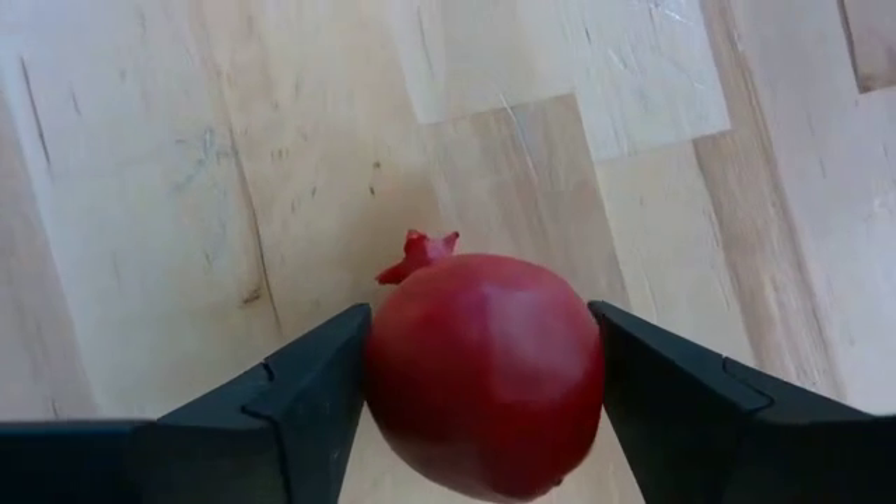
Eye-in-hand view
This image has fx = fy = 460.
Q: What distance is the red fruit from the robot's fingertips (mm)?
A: 33 millimeters
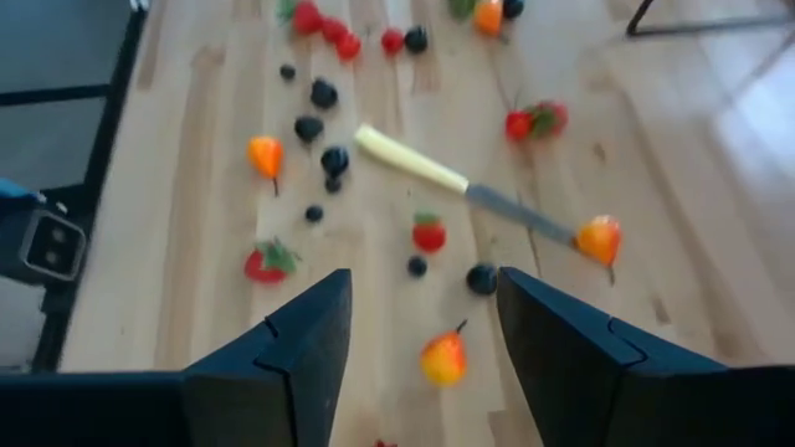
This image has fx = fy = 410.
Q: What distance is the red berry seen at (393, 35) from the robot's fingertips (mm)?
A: 370 millimeters
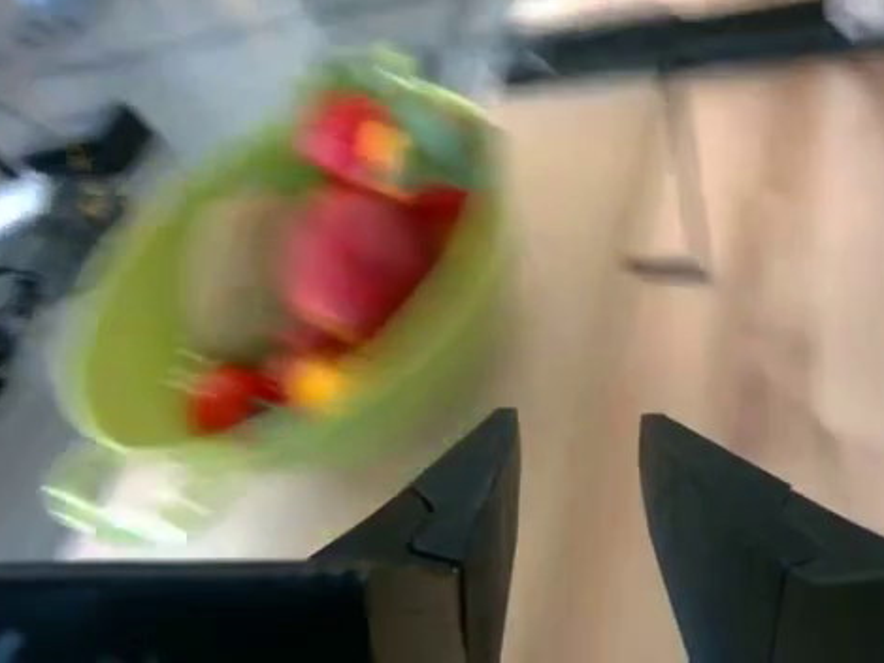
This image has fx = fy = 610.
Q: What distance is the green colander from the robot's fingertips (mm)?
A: 174 millimeters
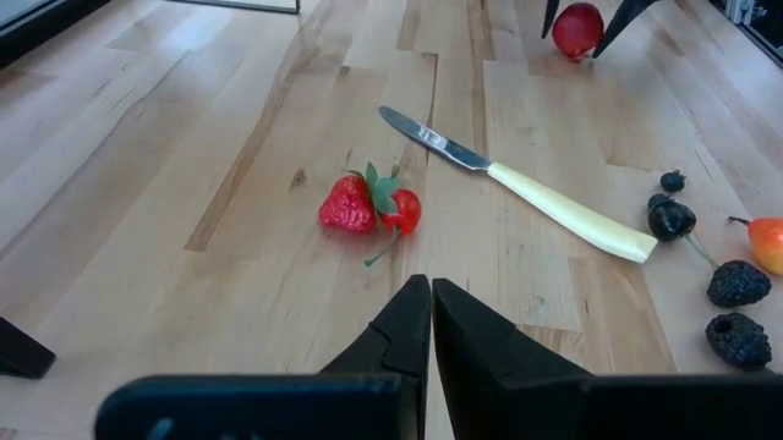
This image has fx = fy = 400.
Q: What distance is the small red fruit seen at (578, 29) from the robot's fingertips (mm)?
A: 378 millimeters
